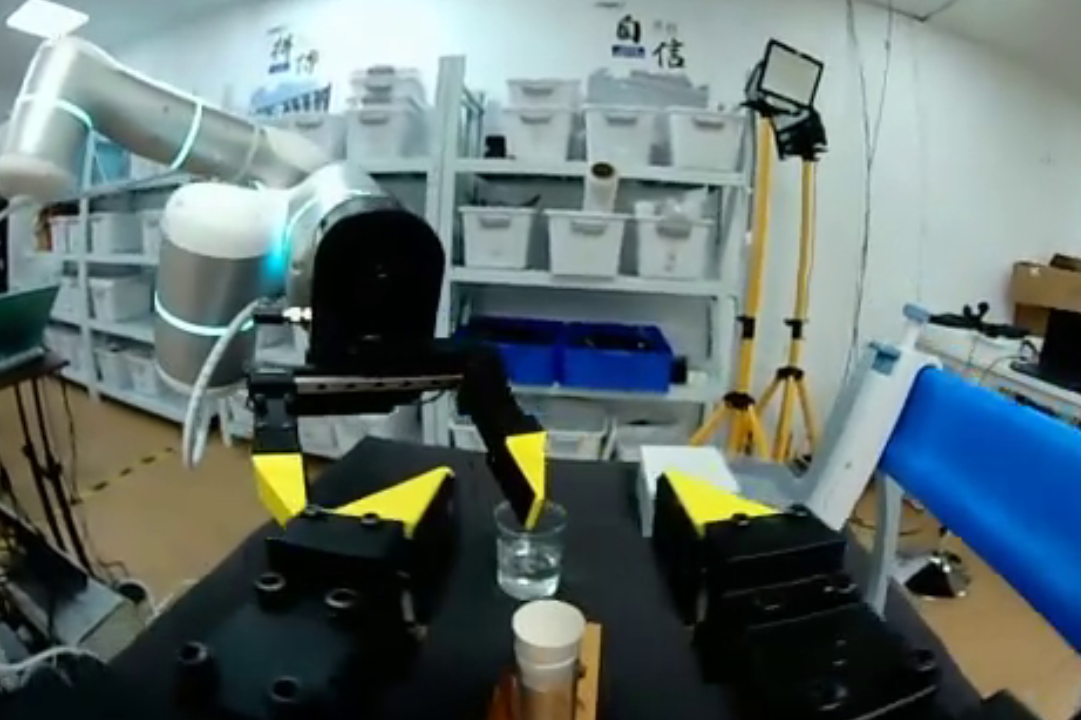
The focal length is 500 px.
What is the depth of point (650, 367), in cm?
179.2
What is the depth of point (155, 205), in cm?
239.3
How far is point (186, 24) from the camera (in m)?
2.37
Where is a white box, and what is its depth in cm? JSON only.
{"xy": [498, 231], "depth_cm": 185.5}
